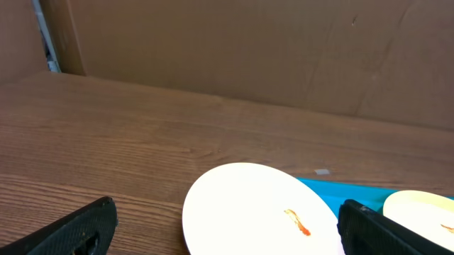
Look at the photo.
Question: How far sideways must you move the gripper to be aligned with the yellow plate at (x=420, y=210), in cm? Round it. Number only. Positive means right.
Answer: 28

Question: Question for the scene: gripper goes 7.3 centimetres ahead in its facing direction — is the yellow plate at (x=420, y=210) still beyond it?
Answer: Yes.

